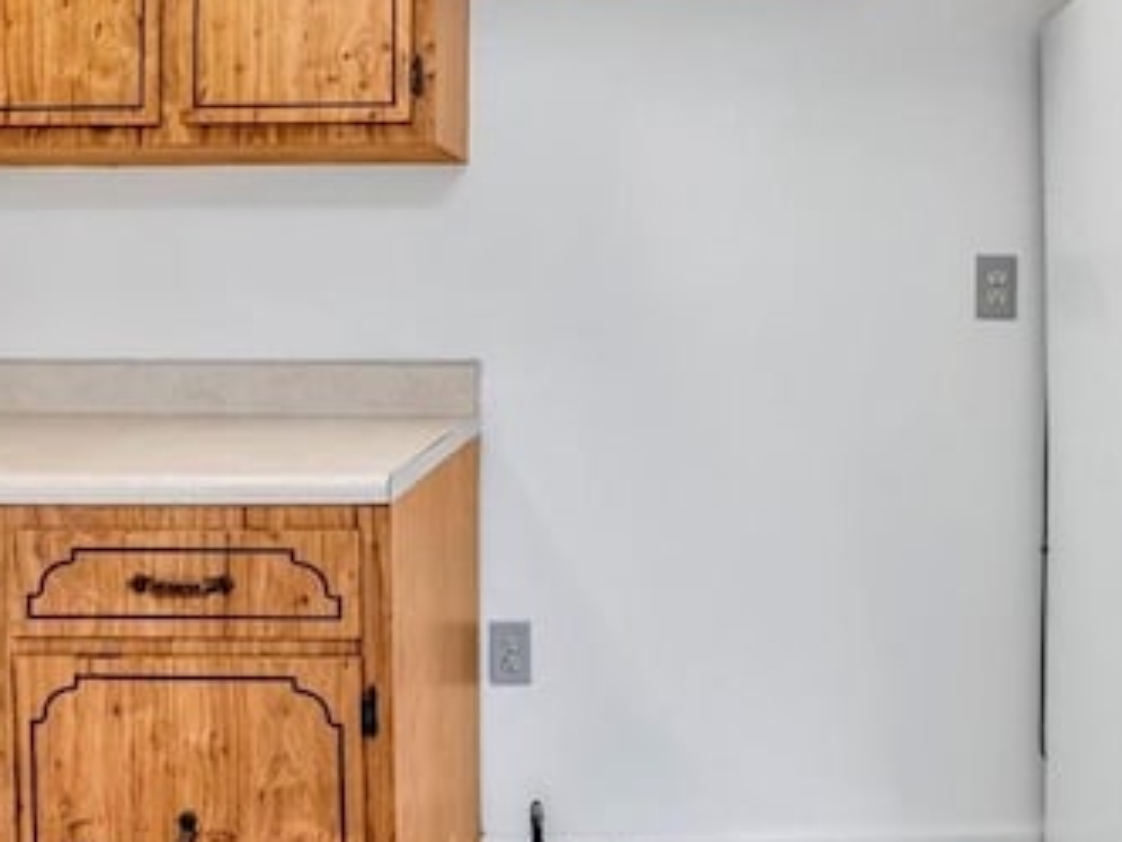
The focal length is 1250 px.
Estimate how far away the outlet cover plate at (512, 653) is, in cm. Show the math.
Opposite edges: (509, 620), (509, 687)
Physical size ≈ 12.2 cm
Size in pixels = 687 − 620 = 67 px
Distance = focal length × physical size / size in pixels = 1250 × 12.2 / 67 = 227.6 cm
